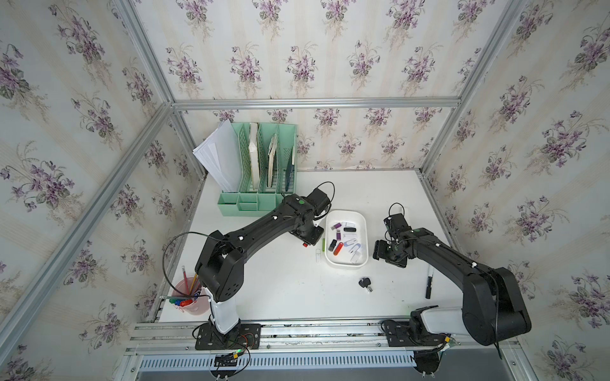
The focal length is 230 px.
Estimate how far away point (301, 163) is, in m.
1.24
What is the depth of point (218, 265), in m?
0.50
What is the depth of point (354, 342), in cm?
73.8
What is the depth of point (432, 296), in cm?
82.8
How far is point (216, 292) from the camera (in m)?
0.47
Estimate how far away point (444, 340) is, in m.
0.72
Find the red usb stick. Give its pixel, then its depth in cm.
(336, 251), 93.6 cm
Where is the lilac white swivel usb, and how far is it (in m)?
(346, 243), 0.956 m
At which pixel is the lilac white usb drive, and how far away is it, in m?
(352, 250), 0.931 m
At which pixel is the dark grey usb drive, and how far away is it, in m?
(333, 243), 0.955 m
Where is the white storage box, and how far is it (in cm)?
(346, 240), 96.3 cm
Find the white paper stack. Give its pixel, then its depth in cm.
(219, 153), 96.6 cm
